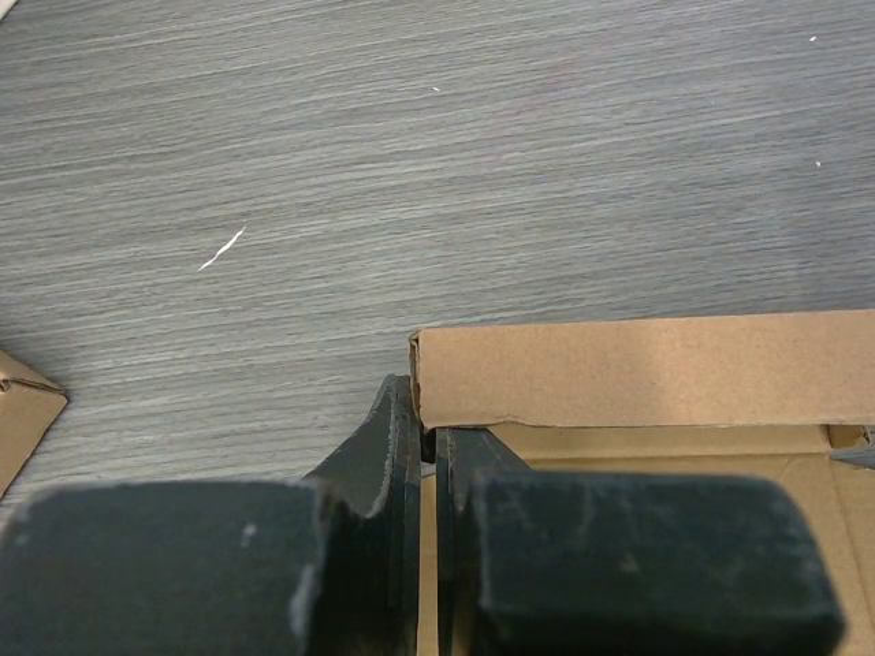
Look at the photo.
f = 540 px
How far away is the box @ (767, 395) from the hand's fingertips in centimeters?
Looks like 8 cm.
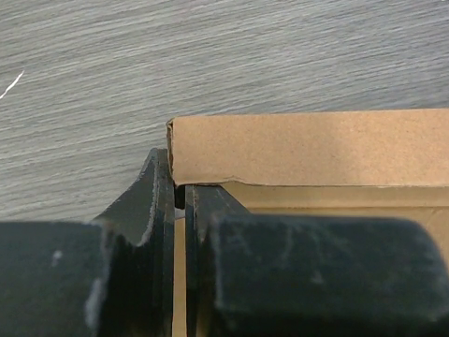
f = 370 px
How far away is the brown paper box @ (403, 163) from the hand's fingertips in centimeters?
Looks like 8 cm.
